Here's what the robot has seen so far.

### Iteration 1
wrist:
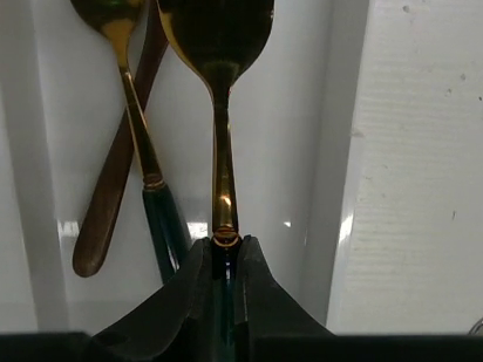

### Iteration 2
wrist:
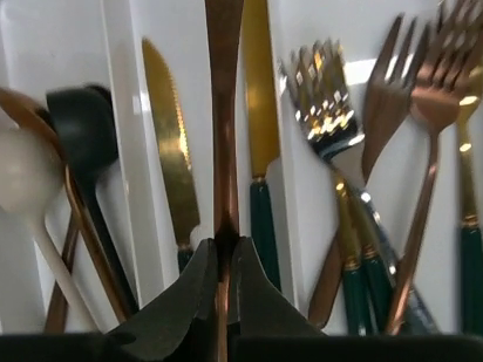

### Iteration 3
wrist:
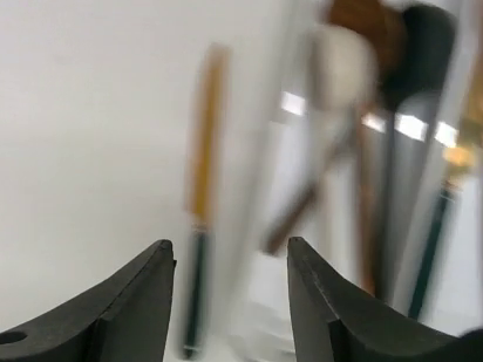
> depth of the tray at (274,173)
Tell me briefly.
It's about 0.277 meters away.
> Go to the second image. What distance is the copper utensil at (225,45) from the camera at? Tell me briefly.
I'd say 0.128 meters.
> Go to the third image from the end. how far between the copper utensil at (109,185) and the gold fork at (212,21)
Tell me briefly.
I'd say 0.084 meters.
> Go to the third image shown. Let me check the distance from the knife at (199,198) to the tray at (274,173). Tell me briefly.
0.050 meters or so.
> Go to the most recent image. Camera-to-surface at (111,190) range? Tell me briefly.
Roughly 0.300 meters.
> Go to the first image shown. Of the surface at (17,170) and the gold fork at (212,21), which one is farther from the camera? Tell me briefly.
The surface at (17,170) is the farther one.
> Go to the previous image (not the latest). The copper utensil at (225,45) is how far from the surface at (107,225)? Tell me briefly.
Looks like 0.169 meters.
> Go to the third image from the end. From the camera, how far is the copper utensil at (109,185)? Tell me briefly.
Around 0.168 meters.
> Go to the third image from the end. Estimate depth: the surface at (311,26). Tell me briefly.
Depth: 0.159 meters.
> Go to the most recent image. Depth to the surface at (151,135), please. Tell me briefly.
Somewhere near 0.294 meters.
